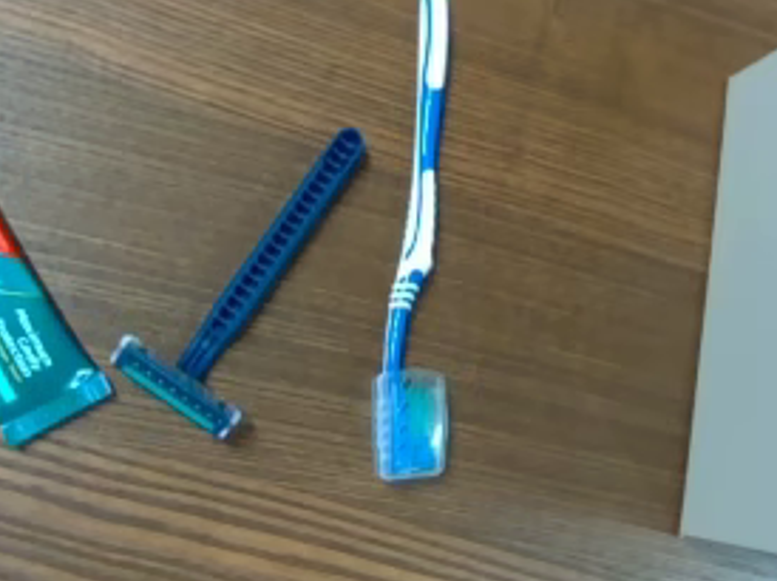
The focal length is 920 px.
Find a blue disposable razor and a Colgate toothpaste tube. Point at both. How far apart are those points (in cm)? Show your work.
Blue disposable razor: at (177, 384), depth ≈ 29.4 cm
Colgate toothpaste tube: at (43, 378), depth ≈ 28.4 cm
Offset across the image ≈ 3.9 cm
Depth offset = 29.4 - 28.4 = 1.0 cm
Total distance = √(offset across the image² + depth offset²) = √(3.9² + 1.0²) = 4.0 cm
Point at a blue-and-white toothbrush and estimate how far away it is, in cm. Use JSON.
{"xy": [409, 389], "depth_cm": 31.5}
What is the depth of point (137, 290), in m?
0.30
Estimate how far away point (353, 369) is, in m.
0.32
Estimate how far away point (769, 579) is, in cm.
34.4
